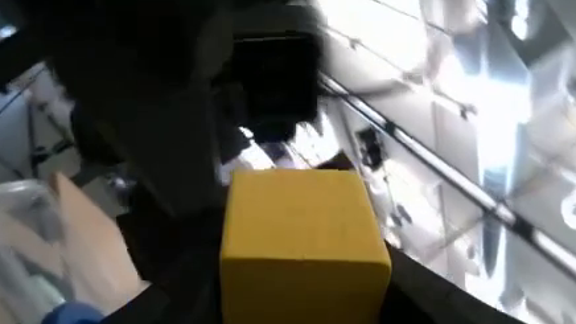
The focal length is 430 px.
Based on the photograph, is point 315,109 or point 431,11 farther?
point 431,11

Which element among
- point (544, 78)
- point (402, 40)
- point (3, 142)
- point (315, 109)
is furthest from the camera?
point (402, 40)

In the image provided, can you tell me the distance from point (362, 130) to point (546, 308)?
240.2 centimetres

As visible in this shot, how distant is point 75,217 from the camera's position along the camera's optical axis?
995 millimetres

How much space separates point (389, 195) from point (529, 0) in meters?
2.520

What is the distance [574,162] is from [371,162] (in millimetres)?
1979

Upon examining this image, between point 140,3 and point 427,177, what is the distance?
4.629 m

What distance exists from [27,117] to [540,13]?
10.521ft

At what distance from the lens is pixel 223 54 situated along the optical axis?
15.2 centimetres

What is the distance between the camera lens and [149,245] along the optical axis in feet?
0.581

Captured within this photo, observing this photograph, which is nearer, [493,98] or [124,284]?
[124,284]

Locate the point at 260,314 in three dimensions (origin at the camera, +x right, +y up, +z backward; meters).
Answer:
(-0.005, -0.029, -0.082)

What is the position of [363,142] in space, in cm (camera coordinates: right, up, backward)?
(82.5, 21.7, -487.2)

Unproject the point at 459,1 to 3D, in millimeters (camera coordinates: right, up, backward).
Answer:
(1188, 1120, -3151)

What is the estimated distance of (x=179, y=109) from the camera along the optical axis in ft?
0.429

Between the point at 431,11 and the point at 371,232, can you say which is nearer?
the point at 371,232

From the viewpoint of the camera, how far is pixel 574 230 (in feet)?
11.871

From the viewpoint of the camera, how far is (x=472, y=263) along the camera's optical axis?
4.565 m

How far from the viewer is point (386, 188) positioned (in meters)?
4.855

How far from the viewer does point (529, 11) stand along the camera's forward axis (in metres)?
2.831

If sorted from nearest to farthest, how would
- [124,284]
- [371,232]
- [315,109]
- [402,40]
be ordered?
[371,232], [315,109], [124,284], [402,40]

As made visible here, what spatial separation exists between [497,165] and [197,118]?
3.983m

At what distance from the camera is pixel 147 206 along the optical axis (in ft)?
0.615
